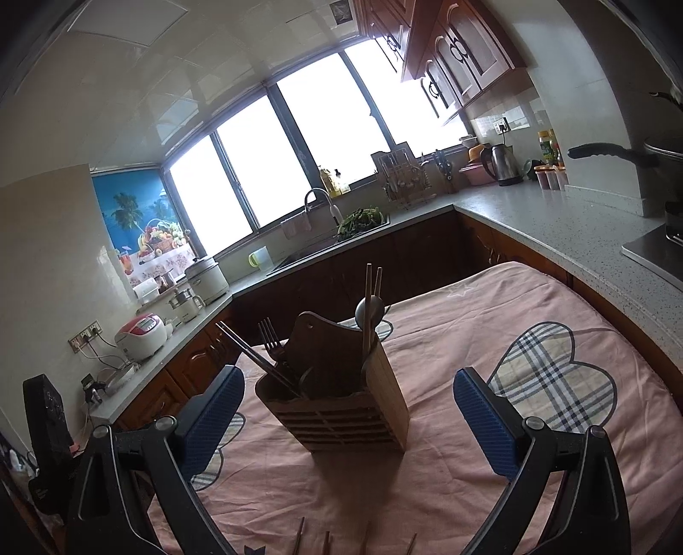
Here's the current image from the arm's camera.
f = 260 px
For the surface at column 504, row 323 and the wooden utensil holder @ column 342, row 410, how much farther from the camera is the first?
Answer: 12.4 cm
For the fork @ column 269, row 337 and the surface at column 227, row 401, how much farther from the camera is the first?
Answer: 23.6 cm
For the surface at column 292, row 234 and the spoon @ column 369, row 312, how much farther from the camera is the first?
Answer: 165.7 cm
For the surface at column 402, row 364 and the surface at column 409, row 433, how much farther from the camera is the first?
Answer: 13.0 cm
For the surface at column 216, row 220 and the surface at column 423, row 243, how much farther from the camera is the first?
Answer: 89.4 cm
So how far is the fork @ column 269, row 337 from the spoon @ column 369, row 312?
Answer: 14.8 cm
